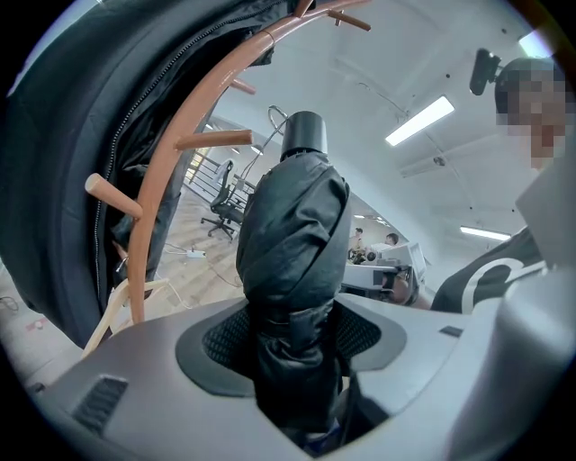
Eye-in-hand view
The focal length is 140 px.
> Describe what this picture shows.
A wide-angle view of an indoor workspace shows a black-wrapped object in the center, a wooden rack with pegs and a dark zippered item on the left, and a person with a pixelated face on the right.
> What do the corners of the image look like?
The corners are dark, as in a round fisheye view.
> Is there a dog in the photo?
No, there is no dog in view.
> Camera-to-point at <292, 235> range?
I'd say 85 millimeters.
